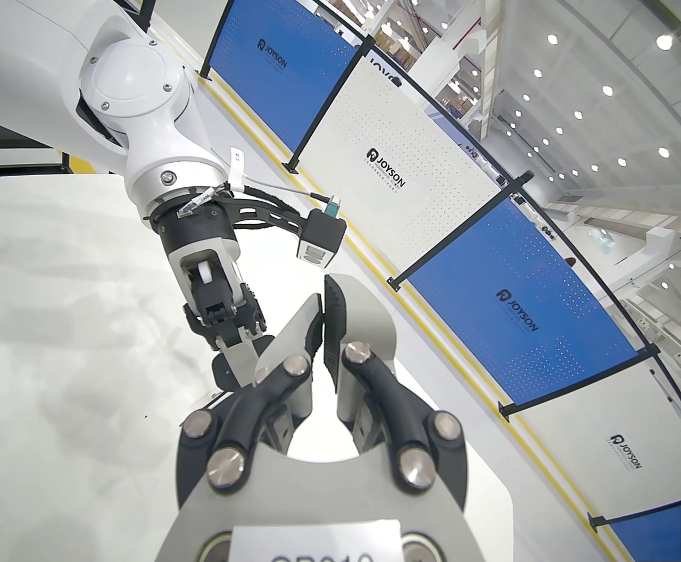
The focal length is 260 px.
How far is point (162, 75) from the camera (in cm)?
20.5
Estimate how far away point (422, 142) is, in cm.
158.4
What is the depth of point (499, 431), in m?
2.00
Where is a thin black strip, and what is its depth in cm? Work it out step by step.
Position in the image: (367, 43)
Edges: (288, 171), (373, 38)
Span in pixels = sqrt((373 - 288)^2 + (171 - 38)^2) = 158 px
True span ≈ 102.8 cm
Depth = focal length * true span / span in pixels = 260 * 102.8 / 158 = 169.2 cm
